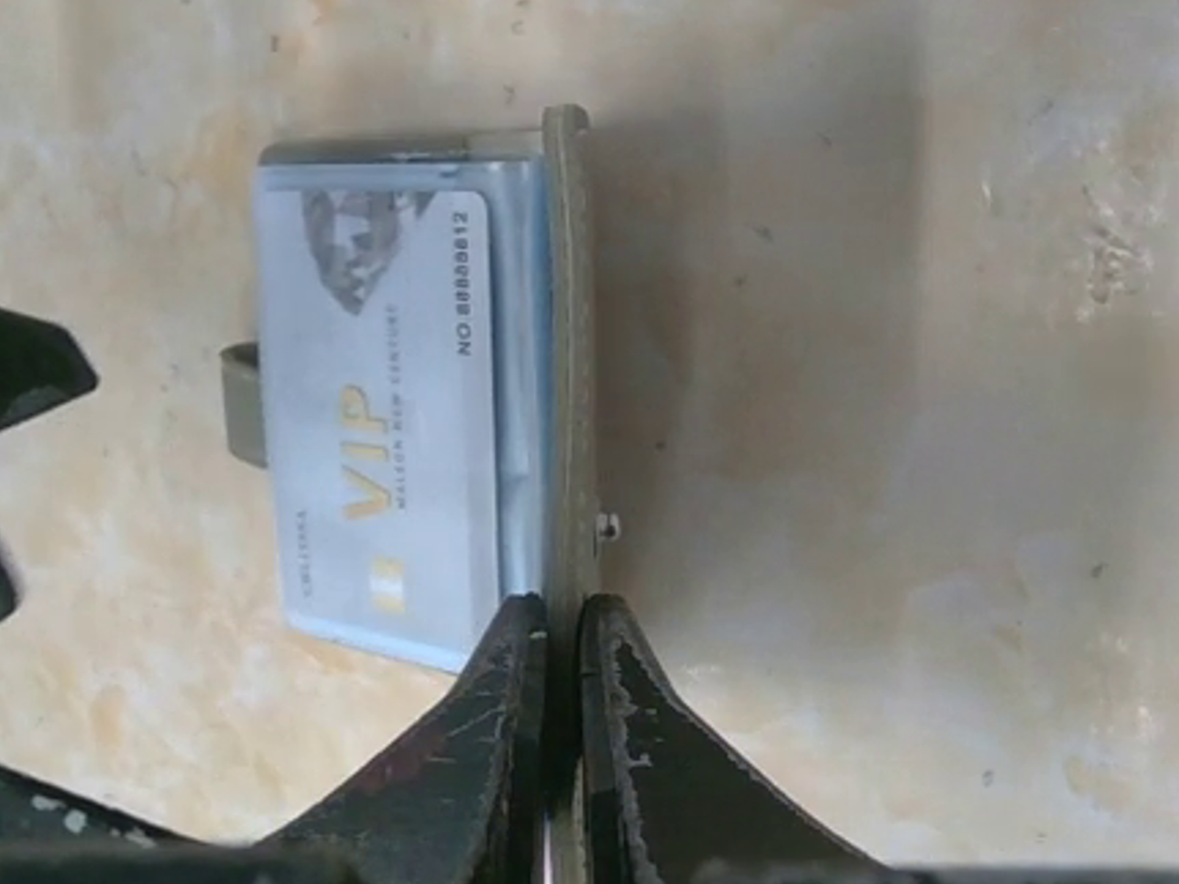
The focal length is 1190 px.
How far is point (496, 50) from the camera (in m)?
0.210
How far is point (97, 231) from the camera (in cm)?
28.5
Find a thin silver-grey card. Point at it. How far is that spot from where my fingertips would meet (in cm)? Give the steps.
Where the fingertips would meet: pixel (571, 615), depth ≈ 14.9 cm
Thin silver-grey card: pixel (373, 258), depth ≈ 21.3 cm
Ahead = object depth - fingertip depth = 21.3 - 14.9 = 6.4 cm
Right of the fingertips ≈ -3.7 cm
Down from the fingertips ≈ -5.5 cm
Straight-line distance = √(ahead² + right² + down²) = √(6.4² + (-3.7)² + (-5.5)²) = 9.2 cm
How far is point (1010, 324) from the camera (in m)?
0.172
